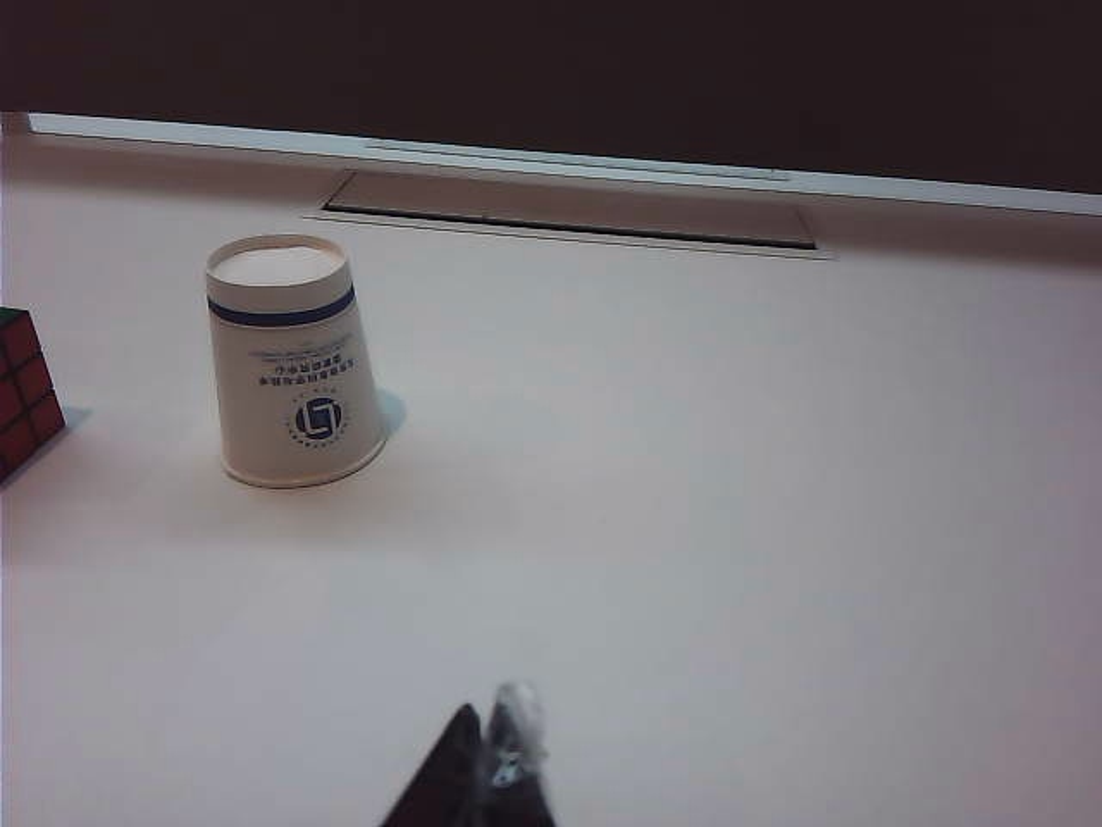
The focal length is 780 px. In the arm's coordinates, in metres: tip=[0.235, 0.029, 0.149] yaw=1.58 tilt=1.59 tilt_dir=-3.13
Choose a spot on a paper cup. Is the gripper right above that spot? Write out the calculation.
Paper cup: pixel (300, 417)
Spot straight below the gripper: below the picture
Gap right in the picture ≈ -0.096 m
Gap up in the picture ≈ 0.204 m
Picture right, in the arm's axes = (cos(yaw), sin(yaw)) = (cos(1.58), sin(1.58)) = (-0.009, 1.000)
Picture up, in the arm's axes = (-sin(yaw), cos(yaw)) = (-1.000, -0.009)
Move = gap right · picture right + gap up · picture up = -0.096 · (-0.009, 1.000) + 0.204 · (-1.000, -0.009) = (-0.203, -0.098) m
Goal = tip + move = (0.235, 0.029) + (-0.203, -0.098) = (0.032, -0.069) m
Distance to move = √((-0.203)² + (-0.098)²) = 0.225 m
Lined up (within 0.02 m)? 0.225 ≥ 0.02, so no
